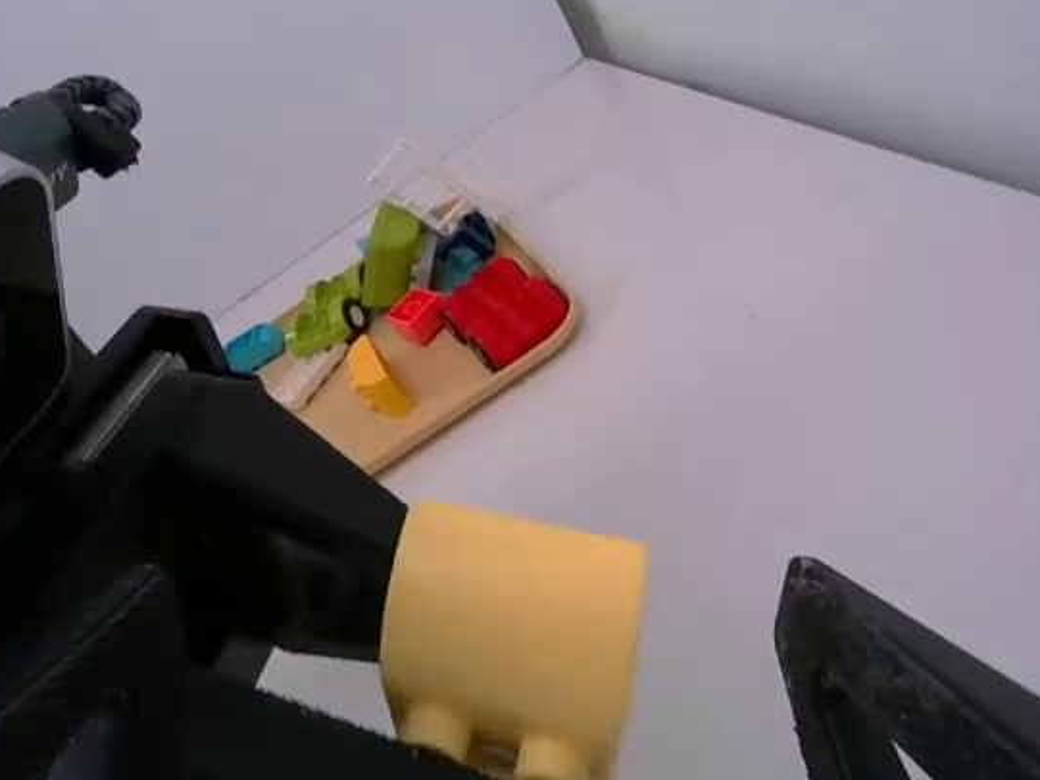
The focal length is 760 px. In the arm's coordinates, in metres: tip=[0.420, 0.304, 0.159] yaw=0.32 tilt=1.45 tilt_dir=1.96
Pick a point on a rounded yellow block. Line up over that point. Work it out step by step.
Rounded yellow block: pixel (516, 617)
Where the gripper would land: (482, 612)
Gap right in the image ≈ 0.004 m
Gap up in the image ≈ 0.000 m
Image right, in the arm's axes = (cos(yaw), sin(yaw)) = (cos(0.32), sin(0.32)) = (0.949, 0.315)
Image up, in the arm's axes = (-sin(yaw), cos(yaw)) = (-0.315, 0.949)
Move = gap right × image right + gap up × image up = 0.004 × (0.949, 0.315) + 0.000 × (-0.315, 0.949) = (0.004, 0.001) m
New position = tip + move = (0.420, 0.304) + (0.004, 0.001) = (0.424, 0.305) m
Distance to move = √(0.004² + 0.001²) = 0.004 m
Already lined up (within 0.02 m)? 0.004 < 0.02, so yes
